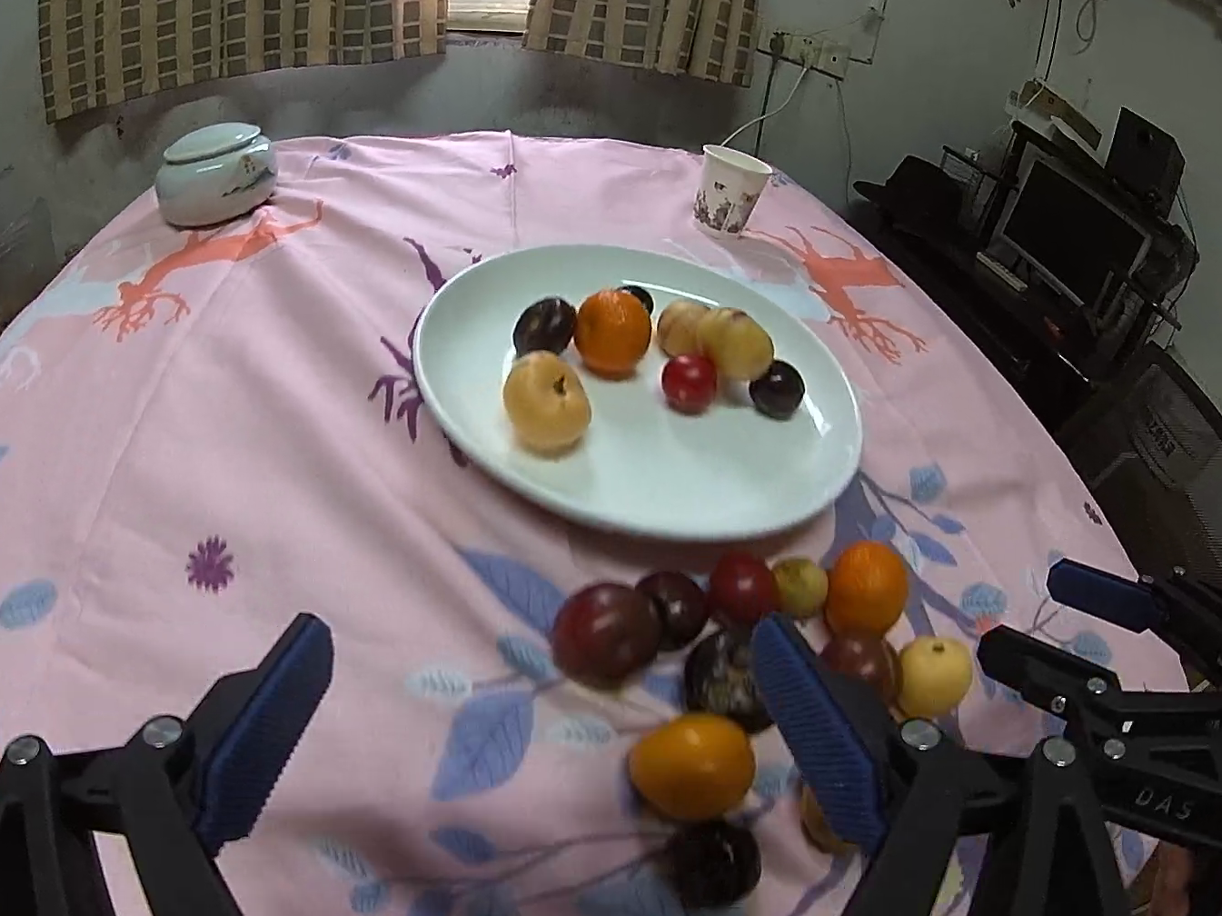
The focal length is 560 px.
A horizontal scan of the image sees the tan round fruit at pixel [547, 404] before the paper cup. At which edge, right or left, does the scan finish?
Right
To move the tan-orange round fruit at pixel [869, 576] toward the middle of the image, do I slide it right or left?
Left
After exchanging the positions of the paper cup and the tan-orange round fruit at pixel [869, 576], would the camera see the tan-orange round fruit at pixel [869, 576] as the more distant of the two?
Yes
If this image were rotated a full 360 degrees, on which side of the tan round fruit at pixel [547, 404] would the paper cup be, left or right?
Right
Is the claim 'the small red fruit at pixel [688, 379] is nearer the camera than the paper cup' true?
Yes
